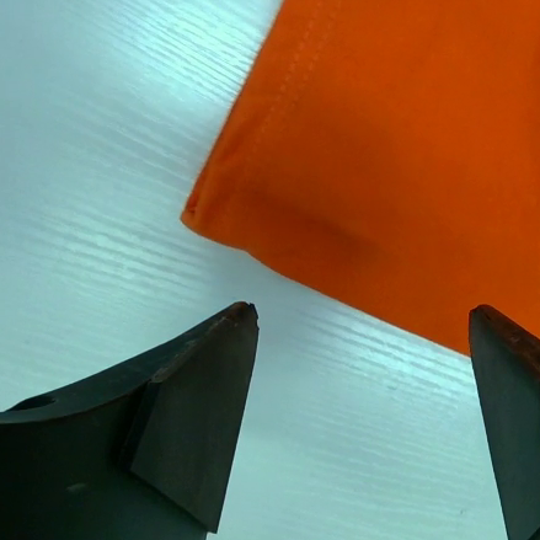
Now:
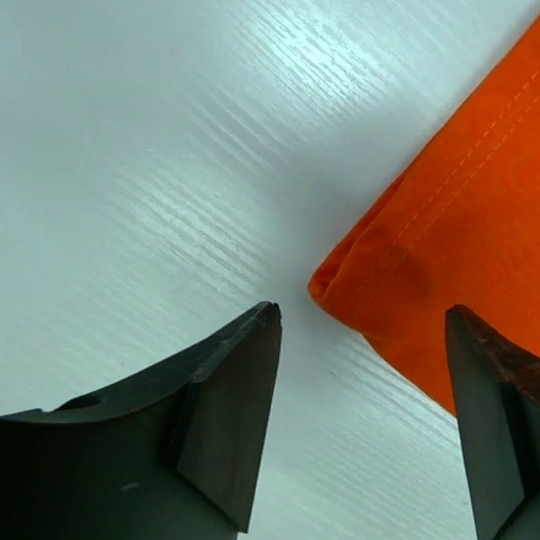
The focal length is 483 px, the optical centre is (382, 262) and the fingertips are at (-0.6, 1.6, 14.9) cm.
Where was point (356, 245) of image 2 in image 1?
[213, 169]
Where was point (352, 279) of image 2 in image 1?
[217, 200]
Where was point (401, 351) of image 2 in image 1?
[301, 265]
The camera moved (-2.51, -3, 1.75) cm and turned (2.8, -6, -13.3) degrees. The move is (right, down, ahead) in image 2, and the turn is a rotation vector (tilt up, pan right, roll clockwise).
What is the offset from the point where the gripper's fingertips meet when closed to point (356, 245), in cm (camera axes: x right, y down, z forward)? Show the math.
In image 1: (213, 169)
Lens distortion: small
Corrected for the turn = (213, 169) rotated by (-2.8, 6, 13.3) degrees = (291, 166)
Disparity in y = 166 − 245 = -79 px
Pixels from centre = 166 − 262 = -96 px
Depth = (focal length × move down − pixels from centre × move ahead) ÷ disparity = (483 × (-3) − (-96) × 1.75) ÷ (-79) = (-1449 − (-168)) ÷ (-79) = -1281 ÷ (-79) = 16.2 cm
Right of the camera = (x − centre x) × depth ÷ focal length = (356 − 382) × 16.2 ÷ 483 = -0.9 cm
Down from the camera = (y − centre y) × depth ÷ focal length = (245 − 262) × 16.2 ÷ 483 = -0.6 cm
From the fingertips = (right, down, depth) − fingertips = (-0.9, -0.6, 16.2) − (-0.6, 1.6, 14.9) = (-0.3, -2.2, 1.3) cm
Between the fingers? no
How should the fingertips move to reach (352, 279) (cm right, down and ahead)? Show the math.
In image 1: (217, 200)
Lens distortion: small
Corrected for the turn = (217, 200) rotated by (-2.8, 6, 13.3) degrees = (287, 196)
Disparity in y = 196 − 279 = -83 px
Pixels from centre = 196 − 262 = -66 px
Depth = (focal length × move down − pixels from centre × move ahead) ÷ disparity = (483 × (-3) − (-66) × 1.75) ÷ (-83) = (-1449 − (-115.5)) ÷ (-83) = -1333.5 ÷ (-83) = 16.1 cm
Right of the camera = (x − centre x) × depth ÷ focal length = (352 − 382) × 16.1 ÷ 483 = -1.0 cm
Down from the camera = (y − centre y) × depth ÷ focal length = (279 − 262) × 16.1 ÷ 483 = 0.6 cm
From the fingertips = (right, down, depth) − fingertips = (-1.0, 0.6, 16.1) − (-0.6, 1.6, 14.9) = (-0.4, -1.0, 1.2) cm
Between the fingers? maybe
